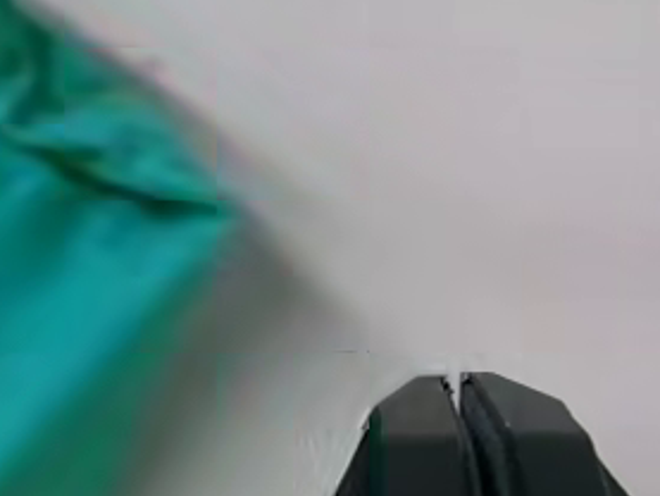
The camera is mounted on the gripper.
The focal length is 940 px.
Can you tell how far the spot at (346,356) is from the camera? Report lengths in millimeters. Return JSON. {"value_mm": 157}
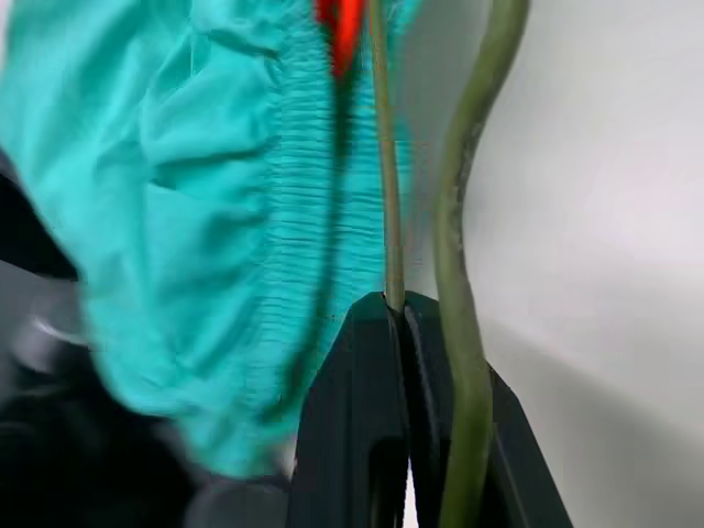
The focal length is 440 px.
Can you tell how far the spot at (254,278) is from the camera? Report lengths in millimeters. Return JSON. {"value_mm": 122}
